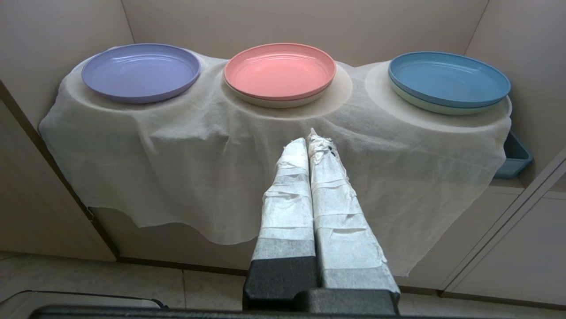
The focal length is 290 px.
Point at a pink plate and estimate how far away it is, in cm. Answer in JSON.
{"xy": [277, 71], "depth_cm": 53.8}
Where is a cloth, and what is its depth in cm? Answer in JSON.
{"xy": [170, 161], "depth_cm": 46.6}
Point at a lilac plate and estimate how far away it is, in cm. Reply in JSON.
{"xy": [140, 73], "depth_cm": 53.1}
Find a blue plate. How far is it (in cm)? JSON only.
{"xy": [447, 79], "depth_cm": 53.7}
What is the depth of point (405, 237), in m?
0.541
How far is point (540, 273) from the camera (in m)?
0.640
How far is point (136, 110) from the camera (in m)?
0.453
